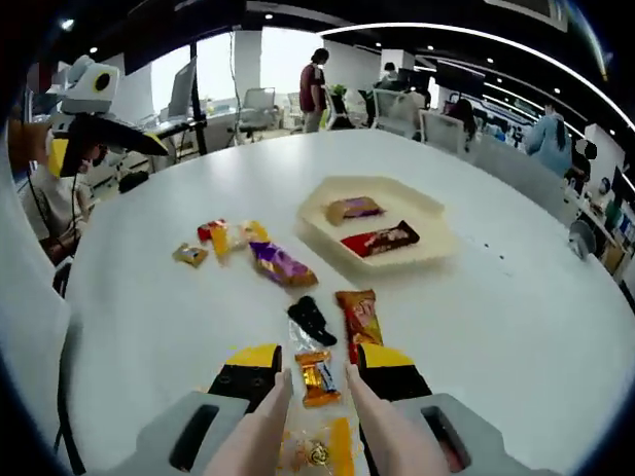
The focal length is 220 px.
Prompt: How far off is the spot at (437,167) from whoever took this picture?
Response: 22.1 in.

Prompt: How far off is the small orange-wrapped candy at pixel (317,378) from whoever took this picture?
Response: 5.2 in.

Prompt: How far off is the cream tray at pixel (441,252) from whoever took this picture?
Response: 8.4 in.

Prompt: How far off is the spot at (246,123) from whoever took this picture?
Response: 87.9 in.

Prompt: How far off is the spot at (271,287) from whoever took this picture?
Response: 8.1 in.

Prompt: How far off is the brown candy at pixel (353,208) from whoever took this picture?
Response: 11.4 in.

